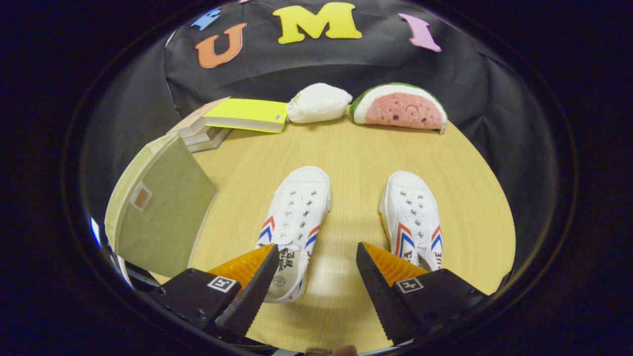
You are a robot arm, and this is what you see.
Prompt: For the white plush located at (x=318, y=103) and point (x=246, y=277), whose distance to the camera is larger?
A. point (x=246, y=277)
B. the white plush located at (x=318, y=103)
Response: B

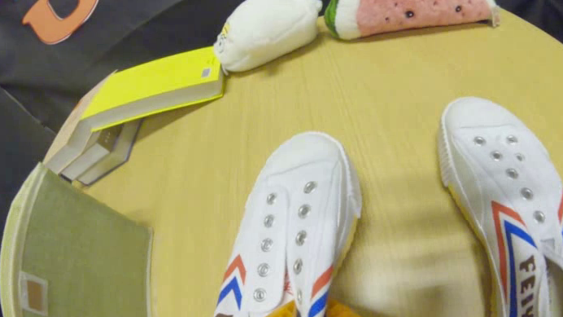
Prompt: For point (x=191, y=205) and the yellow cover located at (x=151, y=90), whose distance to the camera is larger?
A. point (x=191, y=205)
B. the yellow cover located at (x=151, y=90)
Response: B

